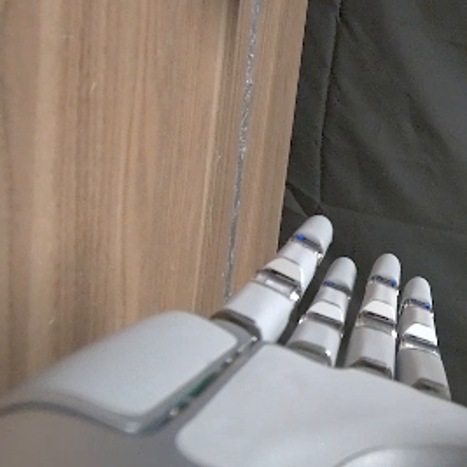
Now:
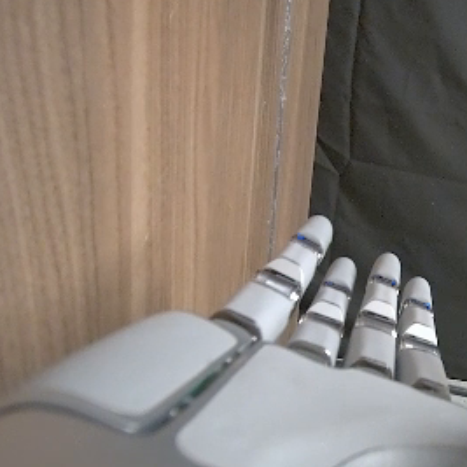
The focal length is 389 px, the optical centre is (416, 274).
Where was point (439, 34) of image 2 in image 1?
[411, 84]
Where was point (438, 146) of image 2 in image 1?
[409, 191]
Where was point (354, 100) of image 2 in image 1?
[325, 145]
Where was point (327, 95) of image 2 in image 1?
[298, 140]
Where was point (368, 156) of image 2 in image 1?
[339, 200]
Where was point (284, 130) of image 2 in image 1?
[245, 179]
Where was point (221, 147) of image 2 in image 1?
[160, 208]
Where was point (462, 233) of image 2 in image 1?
[434, 278]
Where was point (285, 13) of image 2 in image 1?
[247, 66]
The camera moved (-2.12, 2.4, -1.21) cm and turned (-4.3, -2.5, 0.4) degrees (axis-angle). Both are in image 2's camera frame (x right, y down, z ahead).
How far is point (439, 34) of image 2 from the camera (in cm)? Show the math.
In image 1: (411, 84)
Lens distortion: small, but non-square pixels can throw off triangulation
Depth ~ 65.2 cm
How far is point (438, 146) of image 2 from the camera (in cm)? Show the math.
In image 1: (409, 191)
Lens distortion: small, but non-square pixels can throw off triangulation
Depth ~ 69.4 cm
